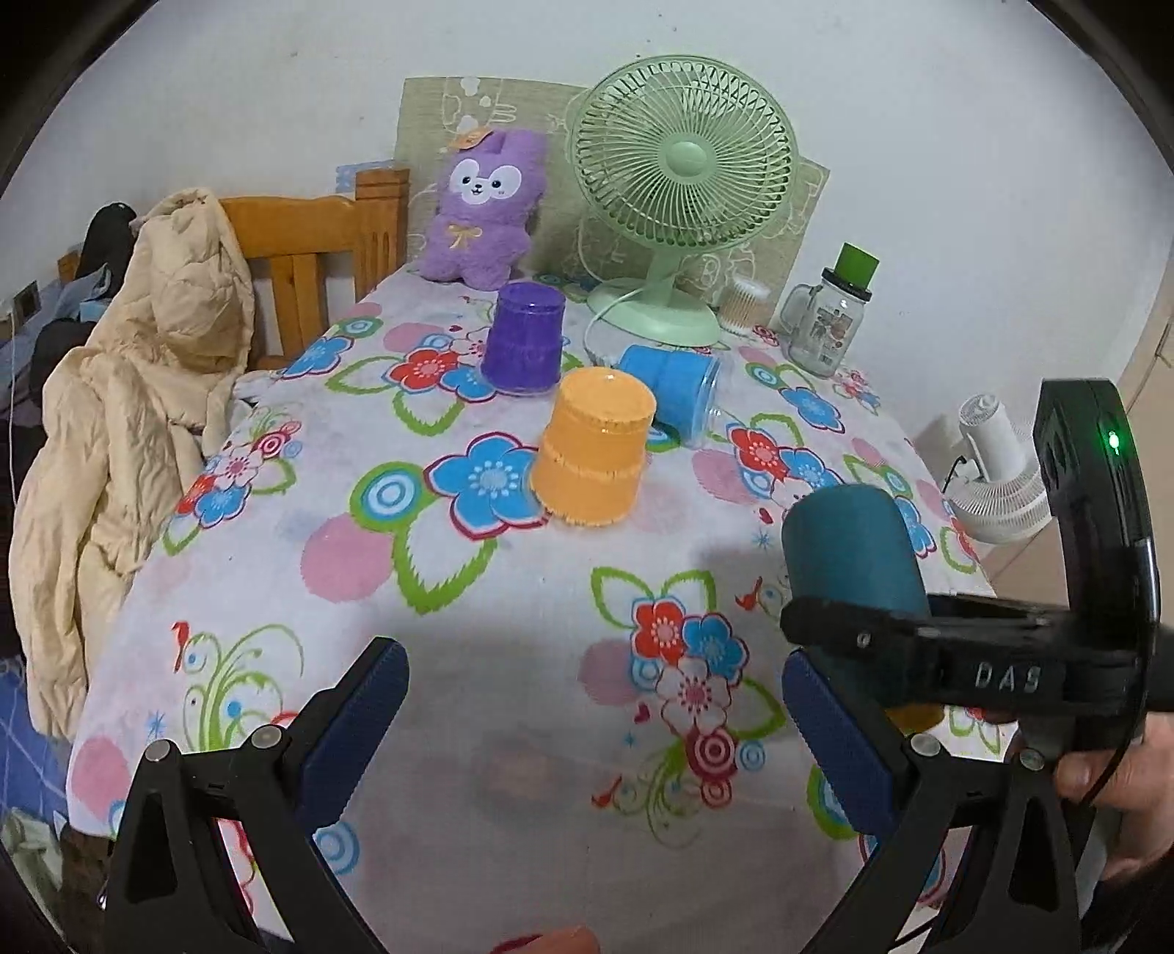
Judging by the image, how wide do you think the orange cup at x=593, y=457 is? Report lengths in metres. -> 0.060 m
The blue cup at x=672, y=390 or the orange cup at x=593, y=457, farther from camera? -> the blue cup
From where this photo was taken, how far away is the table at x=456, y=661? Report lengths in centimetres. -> 20.2 cm
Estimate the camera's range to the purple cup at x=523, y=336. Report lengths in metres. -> 0.320 m
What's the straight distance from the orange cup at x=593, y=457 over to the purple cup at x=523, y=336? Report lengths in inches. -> 5.6 in
